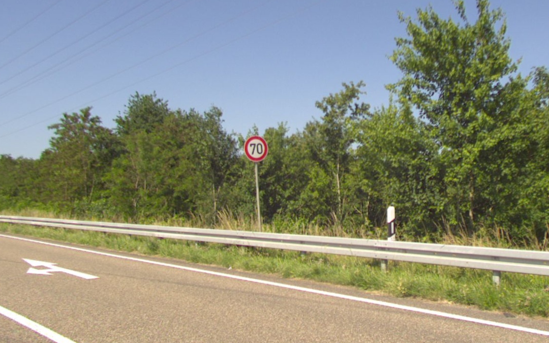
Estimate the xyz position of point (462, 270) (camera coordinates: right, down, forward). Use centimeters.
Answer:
(296, 151, 772)

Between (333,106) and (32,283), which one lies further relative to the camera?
(333,106)

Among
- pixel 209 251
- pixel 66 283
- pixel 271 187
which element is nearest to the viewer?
pixel 66 283

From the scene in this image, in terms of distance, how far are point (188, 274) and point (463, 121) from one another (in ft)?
24.7

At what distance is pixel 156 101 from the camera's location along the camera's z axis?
49.1 m

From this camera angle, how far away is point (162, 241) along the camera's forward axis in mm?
14419

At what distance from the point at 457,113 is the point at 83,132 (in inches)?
1420

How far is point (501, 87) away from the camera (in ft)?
41.2

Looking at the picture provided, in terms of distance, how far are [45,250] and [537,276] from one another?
14376 millimetres

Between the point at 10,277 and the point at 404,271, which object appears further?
the point at 10,277

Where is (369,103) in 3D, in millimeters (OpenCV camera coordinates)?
(3353, -2301, 17698)

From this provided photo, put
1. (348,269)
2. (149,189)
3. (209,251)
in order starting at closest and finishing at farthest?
(348,269) → (209,251) → (149,189)

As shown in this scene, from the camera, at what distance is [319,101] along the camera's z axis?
56.6ft

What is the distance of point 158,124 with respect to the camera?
1741 inches

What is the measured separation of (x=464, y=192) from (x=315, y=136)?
6.44 m

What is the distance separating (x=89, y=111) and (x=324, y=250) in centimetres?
3713

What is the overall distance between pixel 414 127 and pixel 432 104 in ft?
3.53

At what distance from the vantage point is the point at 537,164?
40.7ft

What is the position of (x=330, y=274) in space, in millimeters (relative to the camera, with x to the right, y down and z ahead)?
(982, 1755, 8758)

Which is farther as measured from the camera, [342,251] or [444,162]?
[444,162]

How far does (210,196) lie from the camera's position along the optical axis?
2779cm

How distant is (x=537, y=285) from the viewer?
255 inches

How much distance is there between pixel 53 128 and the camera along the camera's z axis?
41389 mm
